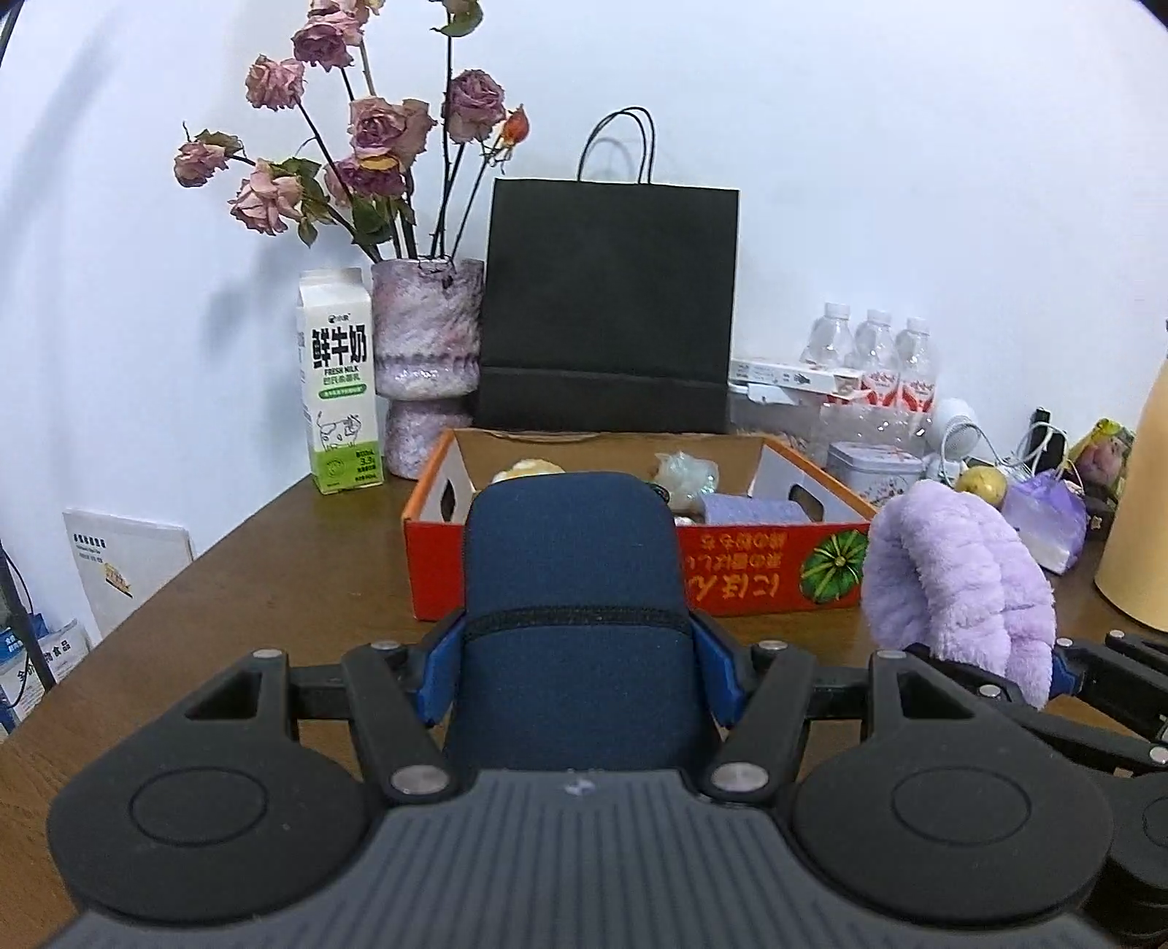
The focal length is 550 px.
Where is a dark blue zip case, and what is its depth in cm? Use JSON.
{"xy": [572, 585], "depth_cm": 13.9}
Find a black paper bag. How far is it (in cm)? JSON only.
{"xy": [610, 306], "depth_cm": 52.8}
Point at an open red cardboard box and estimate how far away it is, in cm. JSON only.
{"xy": [759, 576], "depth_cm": 34.9}
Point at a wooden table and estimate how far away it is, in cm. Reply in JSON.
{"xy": [291, 585], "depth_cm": 36.8}
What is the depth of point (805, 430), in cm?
57.0
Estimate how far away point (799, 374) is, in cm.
52.1
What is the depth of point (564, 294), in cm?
52.7
